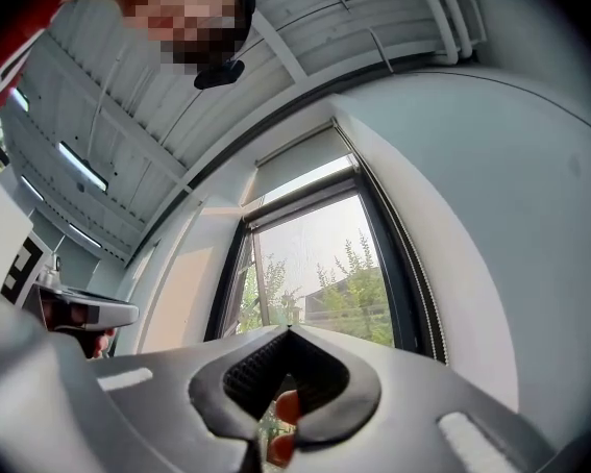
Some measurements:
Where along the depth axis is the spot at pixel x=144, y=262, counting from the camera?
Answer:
217.0 cm
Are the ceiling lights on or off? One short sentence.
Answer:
The ceiling lights are on.
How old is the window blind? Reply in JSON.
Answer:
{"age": null, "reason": "can't tell from the photo"}
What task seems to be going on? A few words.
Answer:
Unclear; perhaps handling a gripper
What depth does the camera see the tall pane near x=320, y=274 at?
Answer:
75.0 cm
